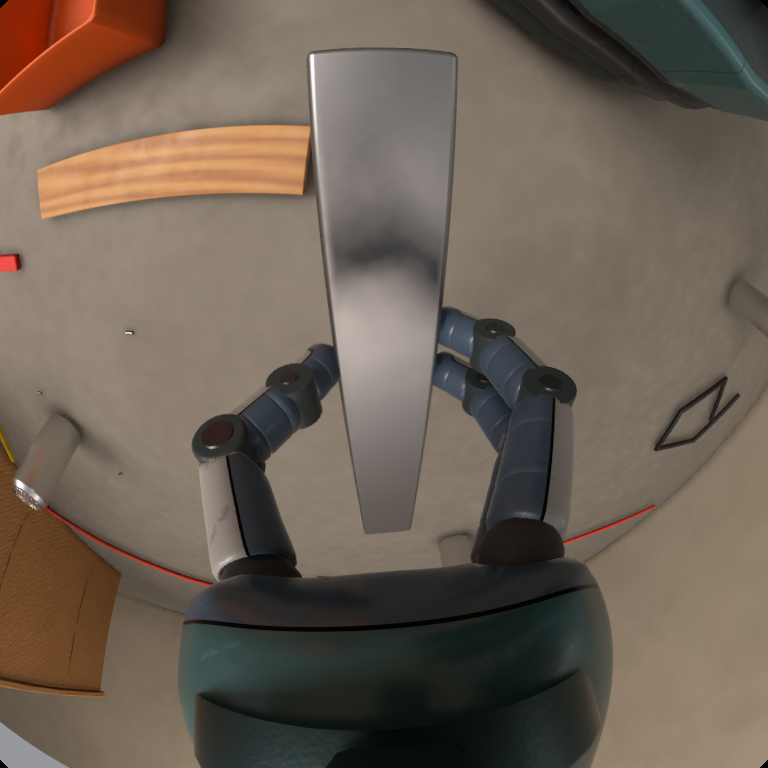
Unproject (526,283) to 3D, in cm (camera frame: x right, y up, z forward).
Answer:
(20.0, 14.1, 41.0)

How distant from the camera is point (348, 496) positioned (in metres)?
0.711

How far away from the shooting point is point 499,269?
1.298 ft

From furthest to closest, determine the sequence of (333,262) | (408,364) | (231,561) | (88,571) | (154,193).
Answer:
(88,571), (154,193), (408,364), (333,262), (231,561)

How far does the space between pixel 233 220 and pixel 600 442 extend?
881 millimetres

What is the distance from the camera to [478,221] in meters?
0.353

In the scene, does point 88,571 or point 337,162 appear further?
point 88,571

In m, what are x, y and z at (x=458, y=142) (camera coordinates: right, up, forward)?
(0.084, 0.273, 0.289)

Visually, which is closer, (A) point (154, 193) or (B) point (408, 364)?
(B) point (408, 364)

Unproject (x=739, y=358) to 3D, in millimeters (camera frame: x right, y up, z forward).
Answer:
(1082, 78, 552)

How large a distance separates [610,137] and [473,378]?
453 mm

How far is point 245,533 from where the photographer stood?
5.6 centimetres

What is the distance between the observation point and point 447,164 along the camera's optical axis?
0.066 meters

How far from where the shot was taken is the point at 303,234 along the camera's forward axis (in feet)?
1.147

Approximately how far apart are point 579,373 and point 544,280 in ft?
0.724

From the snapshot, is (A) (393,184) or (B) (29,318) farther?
(B) (29,318)

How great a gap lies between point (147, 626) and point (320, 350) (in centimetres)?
360.9

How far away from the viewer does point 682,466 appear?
3.021 feet

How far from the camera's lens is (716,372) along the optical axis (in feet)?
1.889

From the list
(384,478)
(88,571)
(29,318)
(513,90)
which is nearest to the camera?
(384,478)

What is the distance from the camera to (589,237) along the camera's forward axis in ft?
1.193

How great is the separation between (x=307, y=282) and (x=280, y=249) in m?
0.056

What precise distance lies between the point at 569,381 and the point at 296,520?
0.839 metres
